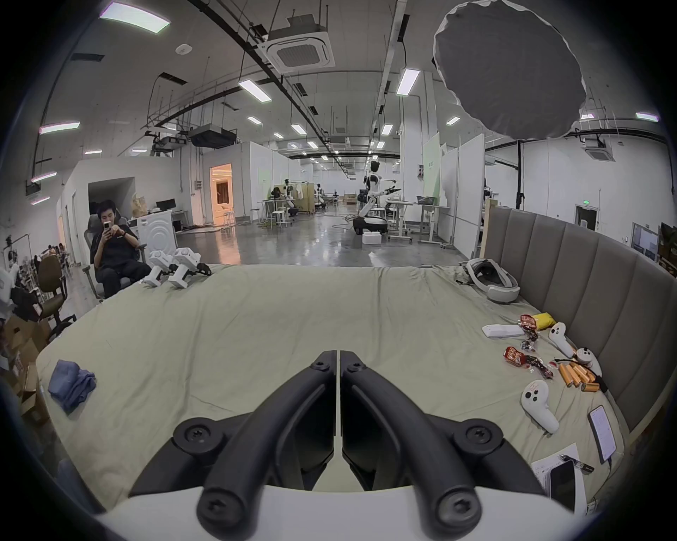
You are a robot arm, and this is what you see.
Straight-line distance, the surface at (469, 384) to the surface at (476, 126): 868 cm.
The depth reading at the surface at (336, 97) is 510 cm.
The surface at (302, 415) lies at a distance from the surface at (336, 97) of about 777 cm.
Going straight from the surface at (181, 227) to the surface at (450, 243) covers 796 cm.
